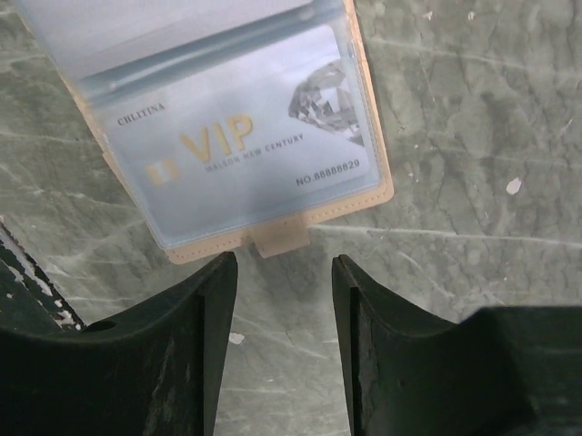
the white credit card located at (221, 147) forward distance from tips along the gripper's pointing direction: 0.8 inches.
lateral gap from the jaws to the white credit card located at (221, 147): Left: 1.0 inches.
